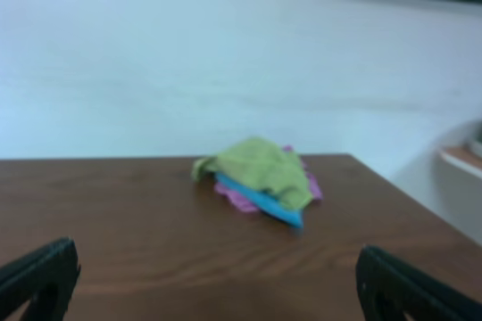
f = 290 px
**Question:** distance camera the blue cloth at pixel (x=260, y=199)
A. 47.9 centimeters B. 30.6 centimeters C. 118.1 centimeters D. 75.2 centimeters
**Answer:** A.

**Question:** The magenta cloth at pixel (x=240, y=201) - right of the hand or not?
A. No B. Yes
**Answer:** B.

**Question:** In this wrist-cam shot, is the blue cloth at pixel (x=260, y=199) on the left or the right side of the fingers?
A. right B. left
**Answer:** A.

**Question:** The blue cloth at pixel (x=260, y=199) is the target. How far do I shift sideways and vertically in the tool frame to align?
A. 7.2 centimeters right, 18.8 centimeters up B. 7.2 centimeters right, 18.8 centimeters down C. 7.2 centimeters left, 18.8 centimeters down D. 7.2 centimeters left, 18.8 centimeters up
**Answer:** B.

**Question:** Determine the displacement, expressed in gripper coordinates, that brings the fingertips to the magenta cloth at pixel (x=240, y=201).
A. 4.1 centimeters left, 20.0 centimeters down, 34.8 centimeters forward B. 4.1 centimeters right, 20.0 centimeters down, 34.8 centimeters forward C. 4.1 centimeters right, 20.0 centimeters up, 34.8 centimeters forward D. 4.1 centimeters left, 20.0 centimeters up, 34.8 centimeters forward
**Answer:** B.

